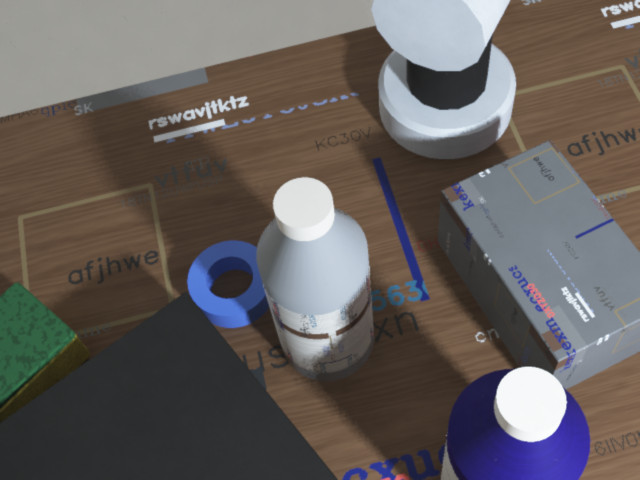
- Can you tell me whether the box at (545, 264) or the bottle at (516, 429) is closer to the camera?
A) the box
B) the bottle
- B
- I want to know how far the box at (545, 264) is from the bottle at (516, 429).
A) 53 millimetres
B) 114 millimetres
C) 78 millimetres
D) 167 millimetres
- D
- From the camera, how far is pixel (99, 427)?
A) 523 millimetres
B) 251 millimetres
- A
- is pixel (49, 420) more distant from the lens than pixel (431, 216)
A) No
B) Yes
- A
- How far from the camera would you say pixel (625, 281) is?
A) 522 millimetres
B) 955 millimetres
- A
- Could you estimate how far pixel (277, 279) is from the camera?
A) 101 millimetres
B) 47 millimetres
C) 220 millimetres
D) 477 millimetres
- D
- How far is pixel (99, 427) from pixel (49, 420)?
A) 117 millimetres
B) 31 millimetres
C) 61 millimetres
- B
